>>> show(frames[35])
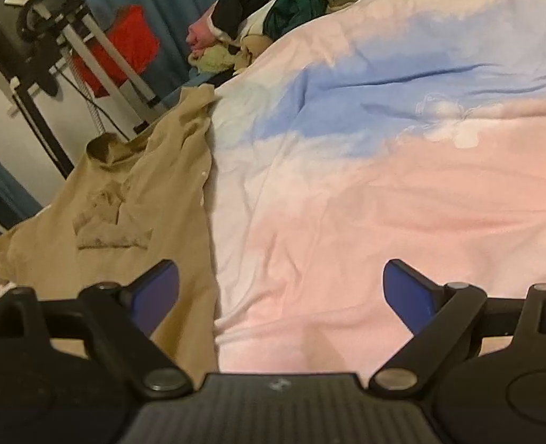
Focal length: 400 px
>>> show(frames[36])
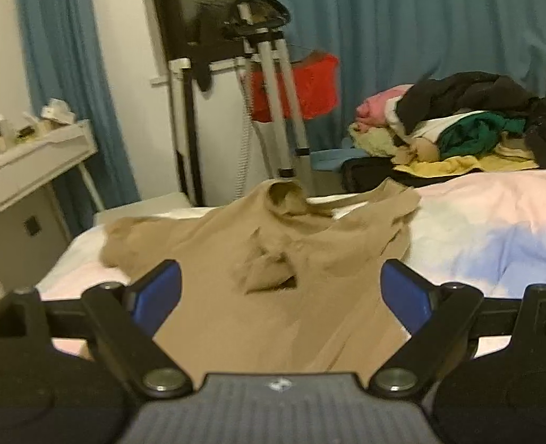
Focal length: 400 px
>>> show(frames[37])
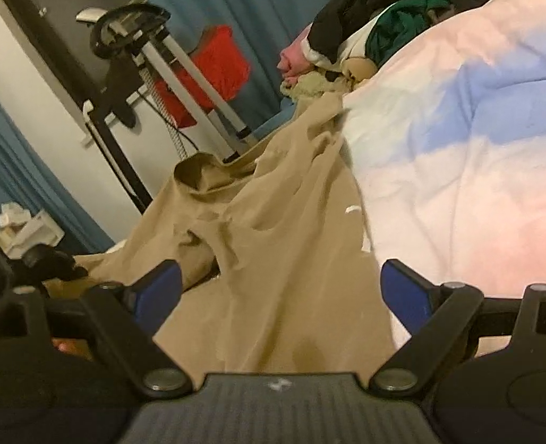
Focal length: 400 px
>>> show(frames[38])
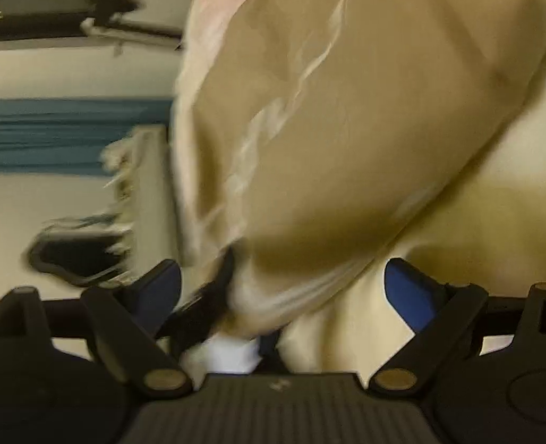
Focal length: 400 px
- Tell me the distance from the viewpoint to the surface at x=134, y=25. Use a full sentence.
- The distance between the lens and the surface at x=134, y=25 is 1.071 meters.
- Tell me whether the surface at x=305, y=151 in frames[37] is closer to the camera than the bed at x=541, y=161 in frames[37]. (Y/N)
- N.
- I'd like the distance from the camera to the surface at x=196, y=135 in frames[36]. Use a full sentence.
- The range from the camera to the surface at x=196, y=135 in frames[36] is 1.222 meters.
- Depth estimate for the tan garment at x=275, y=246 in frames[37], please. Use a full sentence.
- The z-distance from the camera to the tan garment at x=275, y=246 in frames[37] is 0.320 meters.
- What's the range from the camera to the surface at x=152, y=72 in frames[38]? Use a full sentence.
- The photo places the surface at x=152, y=72 in frames[38] at a depth of 1.778 meters.
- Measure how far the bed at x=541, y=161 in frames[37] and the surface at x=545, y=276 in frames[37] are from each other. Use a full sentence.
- The 3D distance between the bed at x=541, y=161 in frames[37] and the surface at x=545, y=276 in frames[37] comes to 0.097 meters.
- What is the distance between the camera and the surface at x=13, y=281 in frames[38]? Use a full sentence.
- From the lens, the surface at x=13, y=281 in frames[38] is about 1.545 meters away.
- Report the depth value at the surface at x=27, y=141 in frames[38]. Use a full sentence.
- The surface at x=27, y=141 in frames[38] appears at a camera distance of 1.759 meters.
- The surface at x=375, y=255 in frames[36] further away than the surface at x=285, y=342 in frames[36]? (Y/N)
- Y.
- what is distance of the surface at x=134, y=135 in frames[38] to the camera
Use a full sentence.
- The estimated depth of the surface at x=134, y=135 in frames[38] from the camera is 1.772 meters.
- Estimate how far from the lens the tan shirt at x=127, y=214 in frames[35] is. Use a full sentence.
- From the lens, the tan shirt at x=127, y=214 in frames[35] is about 0.461 meters away.
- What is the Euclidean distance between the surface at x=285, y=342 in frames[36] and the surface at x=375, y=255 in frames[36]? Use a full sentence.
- A string stretched from the surface at x=285, y=342 in frames[36] to the surface at x=375, y=255 in frames[36] would measure 0.162 meters.
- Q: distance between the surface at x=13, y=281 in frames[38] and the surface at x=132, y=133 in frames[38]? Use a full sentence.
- The segment joining the surface at x=13, y=281 in frames[38] and the surface at x=132, y=133 in frames[38] has a length of 0.930 meters.
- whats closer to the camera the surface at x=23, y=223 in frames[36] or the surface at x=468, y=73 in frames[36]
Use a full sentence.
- Of the two, the surface at x=23, y=223 in frames[36] and the surface at x=468, y=73 in frames[36], the one nearest the camera is the surface at x=468, y=73 in frames[36].
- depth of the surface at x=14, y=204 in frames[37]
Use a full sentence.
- The distance from the camera to the surface at x=14, y=204 in frames[37] comes out to 1.553 meters.
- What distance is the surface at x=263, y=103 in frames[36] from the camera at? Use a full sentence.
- The photo places the surface at x=263, y=103 in frames[36] at a depth of 1.205 meters.
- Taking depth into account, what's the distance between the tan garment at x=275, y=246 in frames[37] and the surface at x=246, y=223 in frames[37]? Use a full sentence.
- distance from the tan garment at x=275, y=246 in frames[37] to the surface at x=246, y=223 in frames[37] is roughly 0.073 meters
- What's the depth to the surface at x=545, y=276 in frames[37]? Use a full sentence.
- The camera sees the surface at x=545, y=276 in frames[37] at a depth of 0.173 meters.
